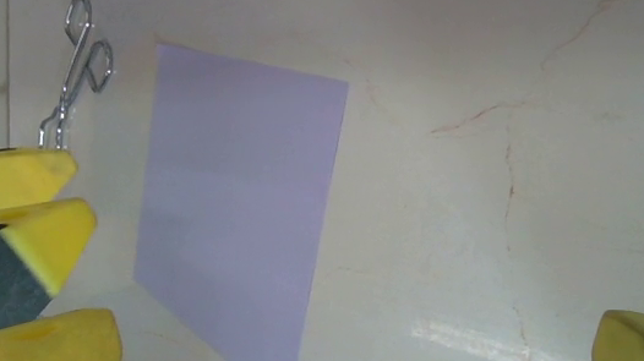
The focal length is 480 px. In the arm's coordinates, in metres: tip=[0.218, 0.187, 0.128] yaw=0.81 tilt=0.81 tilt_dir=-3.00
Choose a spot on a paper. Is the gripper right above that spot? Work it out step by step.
Paper: pixel (243, 149)
Where the gripper would land: (550, 251)
Error right in the image: about -0.189 m
Error up in the image: about 0.041 m
Image right, in the arm's axes = (cos(yaw), sin(yaw)) = (cos(0.81), sin(0.81)) = (0.689, 0.724)
Image up, in the arm's axes = (-sin(yaw), cos(yaw)) = (-0.724, 0.689)
Move = error right * image right + error up * image up = -0.189 * (0.689, 0.724) + 0.041 * (-0.724, 0.689) = (-0.160, -0.109) m
Target = tip + move = (0.218, 0.187) + (-0.160, -0.109) = (0.058, 0.078) m
Distance to move = sqrt((-0.160)^2 + (-0.109)^2) = 0.194 m
Lined up (within 0.02 m)? 0.194 >= 0.02, so no
